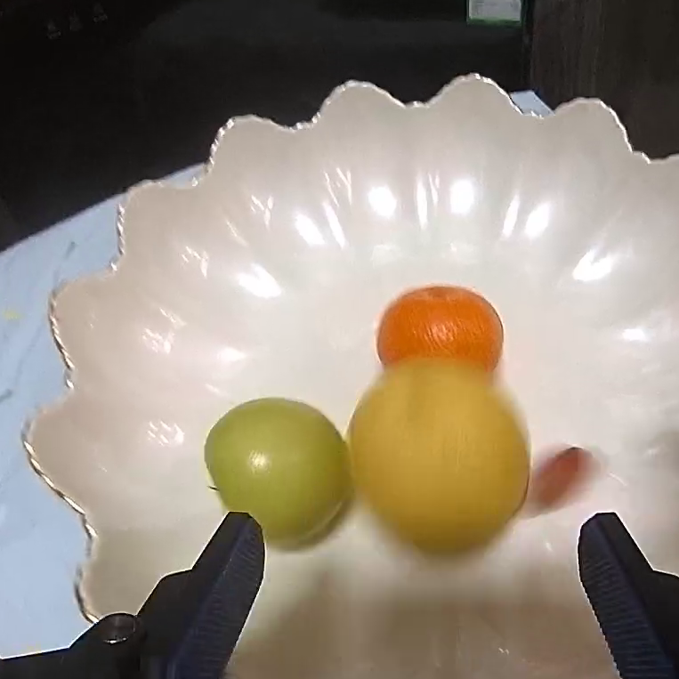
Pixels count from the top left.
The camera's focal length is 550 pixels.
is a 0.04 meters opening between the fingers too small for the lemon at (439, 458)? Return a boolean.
True
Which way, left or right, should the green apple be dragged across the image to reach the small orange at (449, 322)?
Right.
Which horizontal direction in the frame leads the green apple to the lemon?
Right.
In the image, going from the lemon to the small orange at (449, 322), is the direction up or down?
Up.
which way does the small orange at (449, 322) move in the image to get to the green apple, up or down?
Down.
